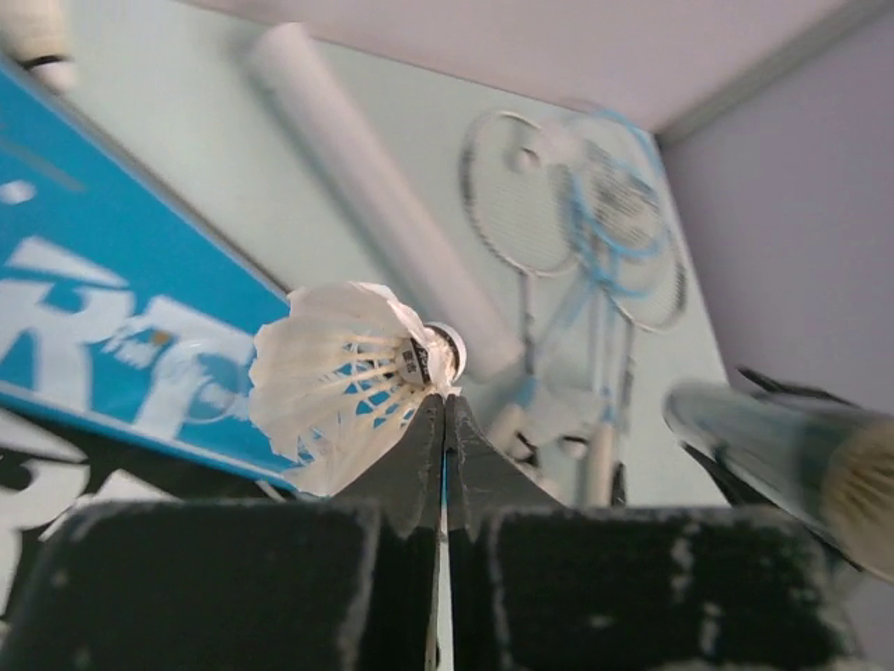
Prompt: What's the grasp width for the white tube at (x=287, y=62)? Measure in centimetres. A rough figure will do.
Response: 6 cm

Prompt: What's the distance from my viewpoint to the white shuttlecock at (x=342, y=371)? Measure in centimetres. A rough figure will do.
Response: 17 cm

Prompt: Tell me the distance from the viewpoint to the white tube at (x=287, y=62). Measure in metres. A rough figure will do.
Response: 0.51 m

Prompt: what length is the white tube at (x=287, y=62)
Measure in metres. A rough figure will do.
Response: 0.39 m

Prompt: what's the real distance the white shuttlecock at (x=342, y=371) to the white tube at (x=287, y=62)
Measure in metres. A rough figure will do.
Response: 0.45 m

